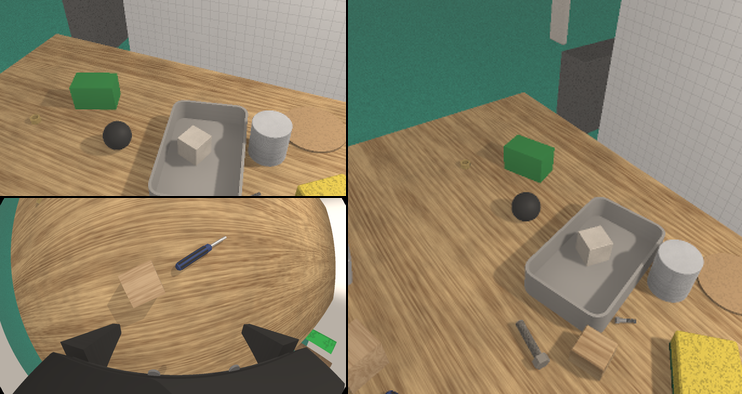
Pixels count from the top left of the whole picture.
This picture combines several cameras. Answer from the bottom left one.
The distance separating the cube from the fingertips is 7.0 cm.
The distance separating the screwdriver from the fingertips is 11.0 cm.
